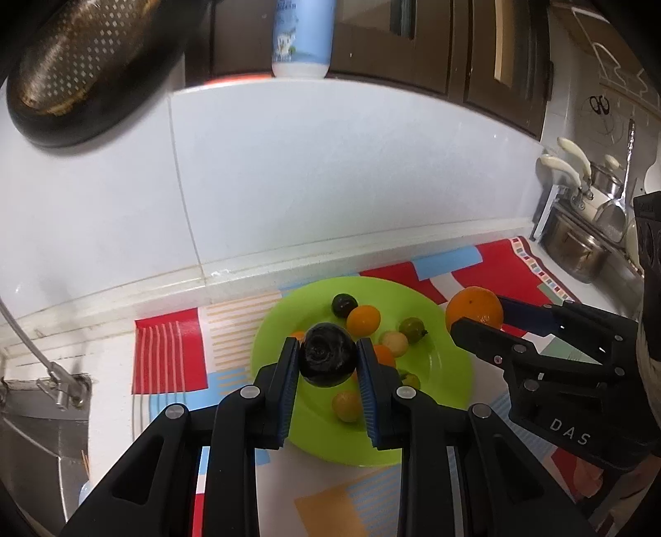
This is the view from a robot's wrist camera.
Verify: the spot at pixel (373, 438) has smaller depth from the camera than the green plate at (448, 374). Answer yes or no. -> Yes
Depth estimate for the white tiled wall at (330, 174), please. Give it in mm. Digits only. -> 250
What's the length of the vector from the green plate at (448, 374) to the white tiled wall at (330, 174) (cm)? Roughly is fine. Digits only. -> 24
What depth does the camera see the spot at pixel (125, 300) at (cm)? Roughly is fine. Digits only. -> 23
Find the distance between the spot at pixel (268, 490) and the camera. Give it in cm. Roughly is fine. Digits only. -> 14
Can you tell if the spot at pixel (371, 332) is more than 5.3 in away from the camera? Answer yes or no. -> Yes
